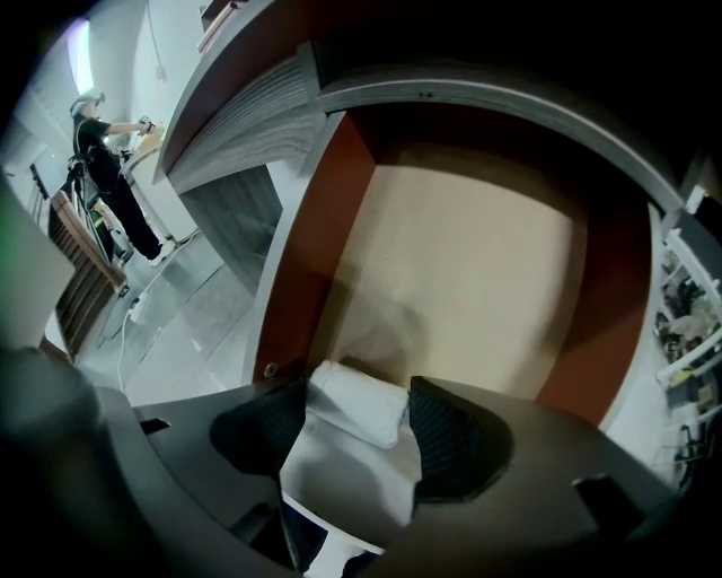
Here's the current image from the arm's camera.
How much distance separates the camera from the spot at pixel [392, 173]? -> The camera is 11.1 centimeters from the spot at pixel [392, 173].
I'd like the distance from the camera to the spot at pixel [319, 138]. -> Looks like 7.3 centimeters.
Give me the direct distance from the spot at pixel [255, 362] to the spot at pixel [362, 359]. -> Approximately 7.0 centimeters.
